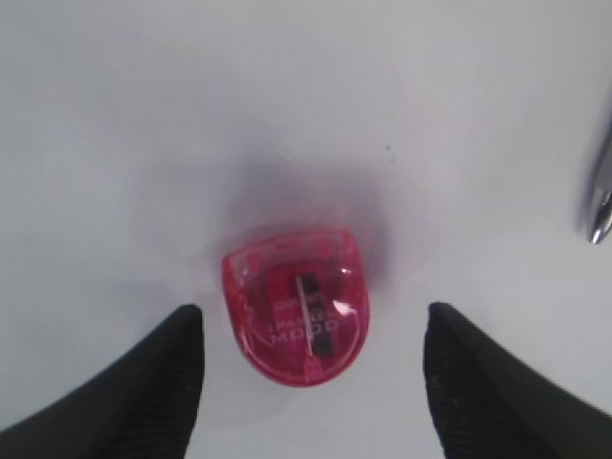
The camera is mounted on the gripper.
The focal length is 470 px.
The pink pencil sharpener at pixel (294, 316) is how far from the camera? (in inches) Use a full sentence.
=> The estimated depth of the pink pencil sharpener at pixel (294, 316) from the camera is 4.7 in.
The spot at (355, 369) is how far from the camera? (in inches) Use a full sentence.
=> The estimated depth of the spot at (355, 369) from the camera is 5.8 in.
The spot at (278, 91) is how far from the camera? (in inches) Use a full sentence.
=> The estimated depth of the spot at (278, 91) from the camera is 4.8 in.
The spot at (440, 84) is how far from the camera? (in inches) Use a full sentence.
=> The estimated depth of the spot at (440, 84) from the camera is 4.9 in.
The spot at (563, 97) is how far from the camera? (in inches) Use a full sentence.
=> The estimated depth of the spot at (563, 97) from the camera is 5.2 in.
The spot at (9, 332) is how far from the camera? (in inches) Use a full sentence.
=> The estimated depth of the spot at (9, 332) from the camera is 5.1 in.
